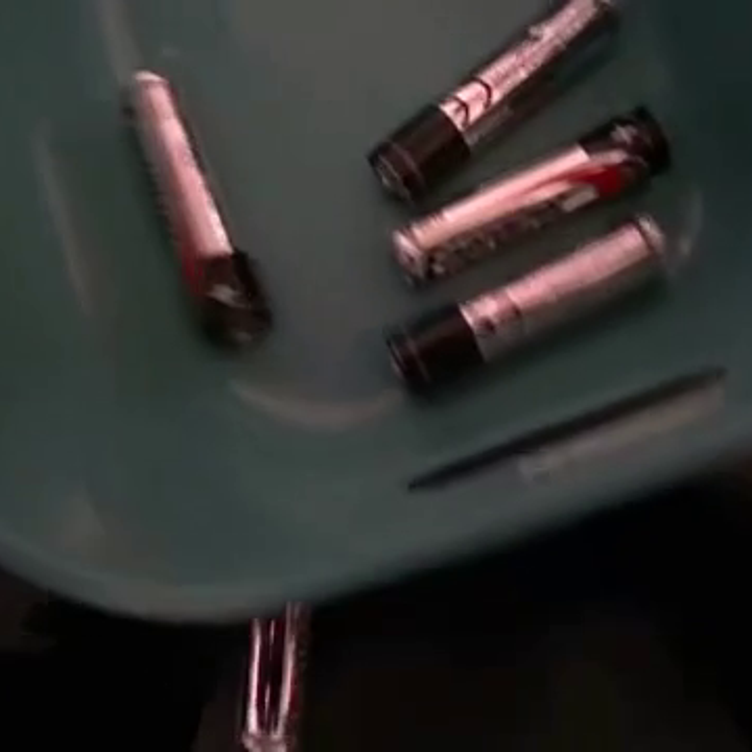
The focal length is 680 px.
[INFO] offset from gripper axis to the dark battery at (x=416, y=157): left by 0.01m / up by 0.05m
